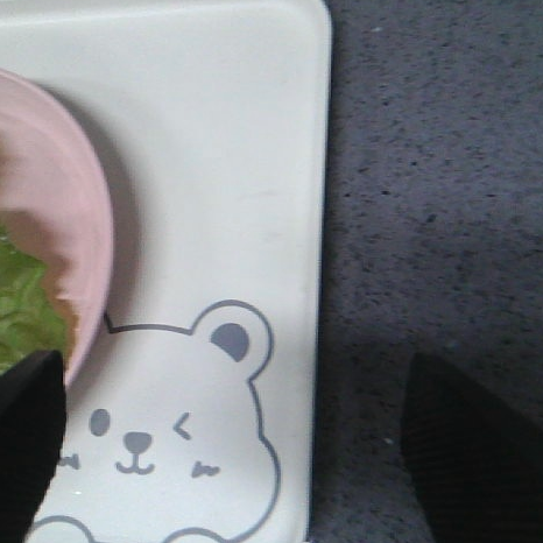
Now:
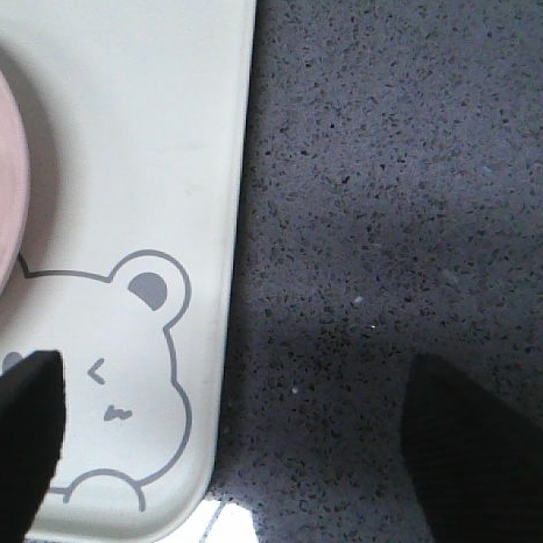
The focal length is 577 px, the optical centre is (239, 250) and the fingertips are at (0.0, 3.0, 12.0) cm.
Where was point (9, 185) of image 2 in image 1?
[93, 243]
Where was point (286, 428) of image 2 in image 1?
[381, 482]
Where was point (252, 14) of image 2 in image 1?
[327, 58]
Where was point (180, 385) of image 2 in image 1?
[267, 439]
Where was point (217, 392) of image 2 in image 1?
[308, 444]
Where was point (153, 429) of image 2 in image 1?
[241, 485]
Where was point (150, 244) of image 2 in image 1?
[231, 294]
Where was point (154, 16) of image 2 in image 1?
[227, 67]
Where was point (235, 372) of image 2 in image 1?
[323, 424]
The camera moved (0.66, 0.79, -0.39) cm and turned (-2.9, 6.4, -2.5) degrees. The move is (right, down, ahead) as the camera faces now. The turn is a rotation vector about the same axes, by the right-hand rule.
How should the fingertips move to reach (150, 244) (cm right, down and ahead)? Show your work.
Match in image 1: (231, 294)
Lens distortion: small
With the camera's turn undone = (231, 294) rotated by (2.9, -6.4, 2.5) degrees = (165, 263)
Shift in y = 263 - 244 = 19 px
Pixels from centre = 263 - 250 = 13 px
Depth = (focal length * move down - pixels from centre * move ahead) / shift = (577 * 0.79 - 13 * (-0.39)) / 19 = (455.83 - (-5.07)) / 19 = 460.9 / 19 = 24.3 cm
Right of the camera = (x - centre x) * depth / focal length = (150 - 239) * 24.3 / 577 = -3.7 cm
Down from the camera = (y - centre y) * depth / focal length = (244 - 250) * 24.3 / 577 = -0.3 cm
Offset = (right, down, depth) - fingertips = (-3.7, -0.3, 24.3) - (0.0, 3.0, 12.0) = (-3.7, -3.3, 12.3) cm
Between the fingers? no
